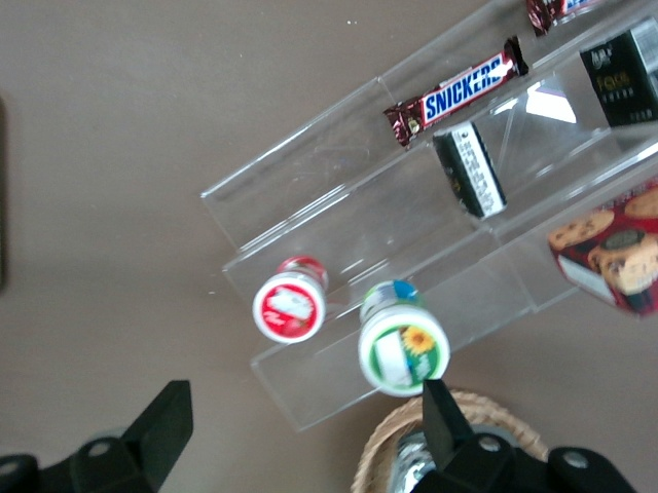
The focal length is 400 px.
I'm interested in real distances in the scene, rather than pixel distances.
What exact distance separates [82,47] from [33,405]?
47.2 centimetres

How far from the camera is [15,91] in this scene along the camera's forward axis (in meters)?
0.455

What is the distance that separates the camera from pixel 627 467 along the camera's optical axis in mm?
512

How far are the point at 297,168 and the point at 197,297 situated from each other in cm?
20.3

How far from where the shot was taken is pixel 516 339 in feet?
1.590

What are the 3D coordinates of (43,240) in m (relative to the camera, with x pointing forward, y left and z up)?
(0.490, 0.362, 0.008)

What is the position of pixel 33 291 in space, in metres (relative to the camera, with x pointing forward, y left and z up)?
(0.505, 0.387, -0.057)

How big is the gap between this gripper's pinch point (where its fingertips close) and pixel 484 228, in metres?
0.224

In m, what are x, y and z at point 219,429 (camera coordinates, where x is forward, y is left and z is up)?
(0.532, 0.155, -0.248)

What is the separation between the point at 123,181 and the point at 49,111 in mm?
114

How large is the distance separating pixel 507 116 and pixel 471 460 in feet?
1.342

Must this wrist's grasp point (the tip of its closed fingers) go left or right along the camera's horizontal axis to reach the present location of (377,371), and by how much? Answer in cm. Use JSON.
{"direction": "right", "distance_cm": 3.7}

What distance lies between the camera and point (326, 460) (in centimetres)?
53.4

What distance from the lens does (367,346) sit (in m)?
0.247

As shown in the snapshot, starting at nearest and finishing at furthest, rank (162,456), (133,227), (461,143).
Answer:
(162,456) → (461,143) → (133,227)

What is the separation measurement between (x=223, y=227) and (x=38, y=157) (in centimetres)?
23.7

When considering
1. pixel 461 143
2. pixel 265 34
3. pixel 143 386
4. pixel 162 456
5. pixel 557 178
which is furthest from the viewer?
pixel 143 386

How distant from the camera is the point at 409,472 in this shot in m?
0.432

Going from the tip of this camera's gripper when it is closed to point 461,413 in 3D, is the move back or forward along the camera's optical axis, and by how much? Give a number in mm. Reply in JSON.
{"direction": "back", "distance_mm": 43}

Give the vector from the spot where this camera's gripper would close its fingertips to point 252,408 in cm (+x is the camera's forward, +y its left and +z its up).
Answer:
(36.8, 9.8, -16.1)

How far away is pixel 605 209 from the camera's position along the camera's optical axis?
0.290m

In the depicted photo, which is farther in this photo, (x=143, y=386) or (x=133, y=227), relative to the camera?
(x=143, y=386)

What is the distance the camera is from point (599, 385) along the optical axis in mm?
491

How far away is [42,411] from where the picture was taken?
0.541 metres

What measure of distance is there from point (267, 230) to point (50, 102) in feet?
0.955

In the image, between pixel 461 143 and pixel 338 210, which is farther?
pixel 338 210

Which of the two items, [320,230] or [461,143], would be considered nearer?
[461,143]
